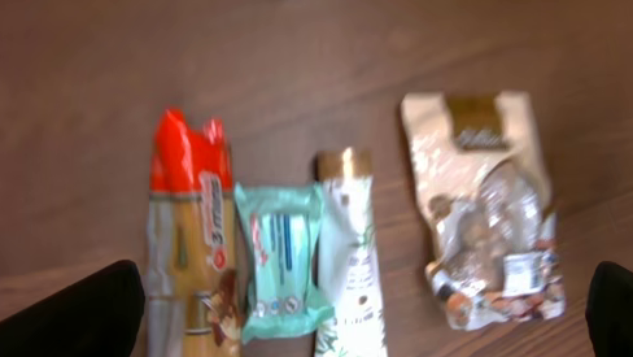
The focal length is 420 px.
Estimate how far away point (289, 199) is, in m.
0.380
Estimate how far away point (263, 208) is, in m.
0.369
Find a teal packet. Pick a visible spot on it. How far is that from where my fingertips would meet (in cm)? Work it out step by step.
Where the fingertips would meet: pixel (354, 285), depth ~ 9.5 cm
Teal packet: pixel (280, 210), depth ~ 36.8 cm
Forward = object depth - fingertip depth = 36.8 - 9.5 = 27.3 cm
Right of the fingertips ~ -6.7 cm
Down from the fingertips ~ 3.1 cm
Straight-line distance = sqrt(forward**2 + right**2 + down**2) = sqrt(27.3**2 + (-6.7)**2 + 3.1**2) = 28.3 cm
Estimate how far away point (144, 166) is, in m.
0.370
